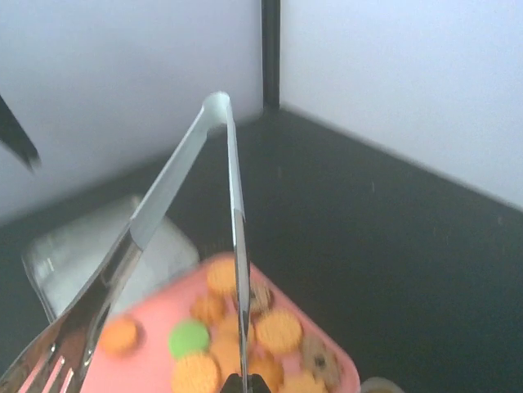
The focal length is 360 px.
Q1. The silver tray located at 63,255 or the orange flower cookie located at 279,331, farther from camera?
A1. the silver tray

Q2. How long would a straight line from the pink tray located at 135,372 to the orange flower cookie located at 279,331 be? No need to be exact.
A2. about 15cm

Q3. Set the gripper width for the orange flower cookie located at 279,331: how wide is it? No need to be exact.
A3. about 5cm

